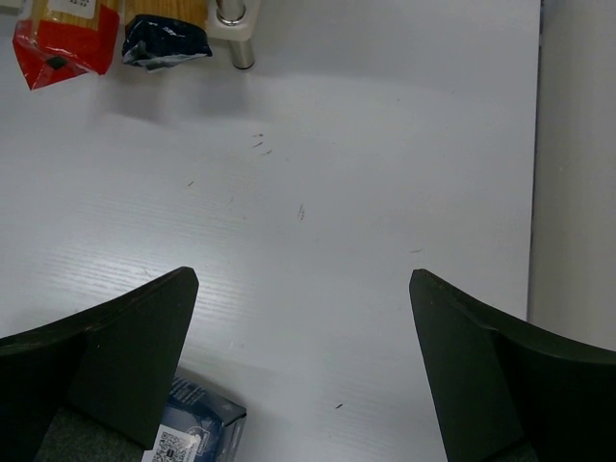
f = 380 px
Should the hand be moved left or right to match up with the dark blue pack? Answer in JSON. -> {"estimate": "left"}
